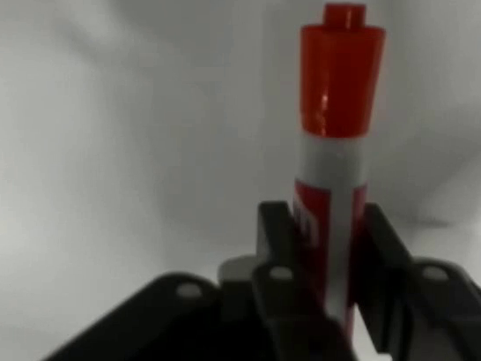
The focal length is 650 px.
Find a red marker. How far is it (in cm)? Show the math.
Pixel: (342, 43)
Edges: (301, 163), (366, 171)
Size in the image = √((366 - 301)² + (171 - 163)²) = 65 px
Real size ≈ 1.5 cm
Depth = focal length · real size / size in the image = 650 · 1.5 / 65 = 15.0 cm
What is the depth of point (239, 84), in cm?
17.4
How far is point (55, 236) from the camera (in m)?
0.201
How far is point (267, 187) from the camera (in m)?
0.186
